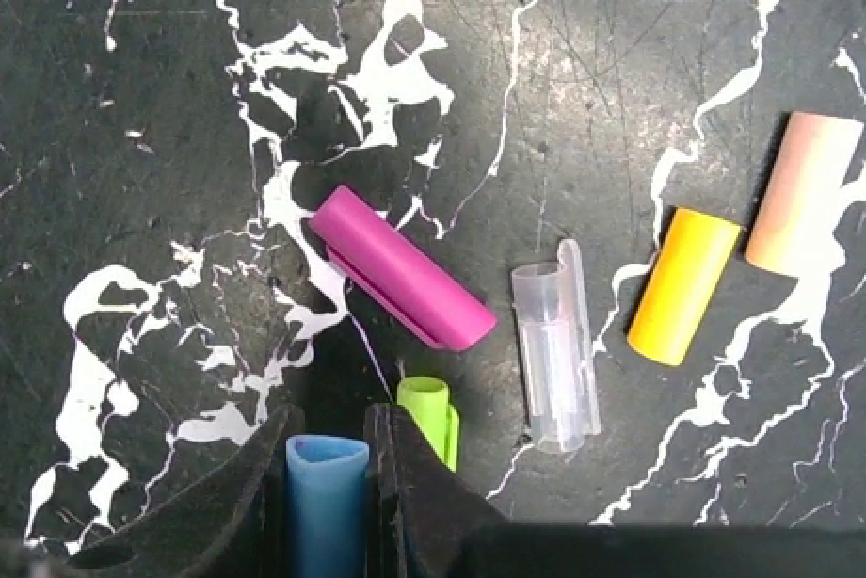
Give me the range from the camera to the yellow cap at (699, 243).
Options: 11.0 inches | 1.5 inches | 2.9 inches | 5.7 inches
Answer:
5.7 inches
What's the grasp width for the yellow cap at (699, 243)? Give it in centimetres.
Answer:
1.2 centimetres
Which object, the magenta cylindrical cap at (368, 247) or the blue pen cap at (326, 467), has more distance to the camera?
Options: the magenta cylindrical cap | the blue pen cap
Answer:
the magenta cylindrical cap
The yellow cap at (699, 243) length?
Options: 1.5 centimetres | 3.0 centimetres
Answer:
3.0 centimetres
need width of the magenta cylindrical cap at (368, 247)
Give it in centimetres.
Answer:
1.4 centimetres
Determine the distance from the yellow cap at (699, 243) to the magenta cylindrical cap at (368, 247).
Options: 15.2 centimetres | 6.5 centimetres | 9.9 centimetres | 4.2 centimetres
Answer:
6.5 centimetres
